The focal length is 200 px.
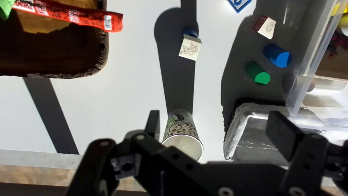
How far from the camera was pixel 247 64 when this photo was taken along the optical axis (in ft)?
1.385

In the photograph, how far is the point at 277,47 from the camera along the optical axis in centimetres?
37.7

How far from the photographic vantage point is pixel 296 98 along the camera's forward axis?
35.3cm

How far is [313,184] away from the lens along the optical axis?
0.073m

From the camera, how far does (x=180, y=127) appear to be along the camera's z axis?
0.403 metres

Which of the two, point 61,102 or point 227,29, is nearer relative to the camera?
point 227,29

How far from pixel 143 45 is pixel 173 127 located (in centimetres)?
17.8

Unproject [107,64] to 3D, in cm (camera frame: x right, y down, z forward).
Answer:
(-14.5, -7.4, 42.6)

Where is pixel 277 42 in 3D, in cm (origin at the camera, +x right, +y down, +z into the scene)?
(20.6, -11.2, 40.3)

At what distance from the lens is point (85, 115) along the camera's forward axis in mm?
493

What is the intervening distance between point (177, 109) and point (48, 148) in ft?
1.238

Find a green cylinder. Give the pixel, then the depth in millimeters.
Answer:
[257,72], 376 millimeters

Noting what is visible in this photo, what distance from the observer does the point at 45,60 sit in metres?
0.388

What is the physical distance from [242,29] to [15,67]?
44.5 centimetres

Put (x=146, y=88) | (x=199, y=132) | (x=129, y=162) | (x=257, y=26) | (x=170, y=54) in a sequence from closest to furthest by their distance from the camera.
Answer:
(x=129, y=162) → (x=257, y=26) → (x=170, y=54) → (x=146, y=88) → (x=199, y=132)

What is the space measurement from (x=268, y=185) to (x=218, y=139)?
0.460 m

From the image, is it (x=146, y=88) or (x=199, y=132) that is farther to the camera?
(x=199, y=132)

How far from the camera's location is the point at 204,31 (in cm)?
39.1
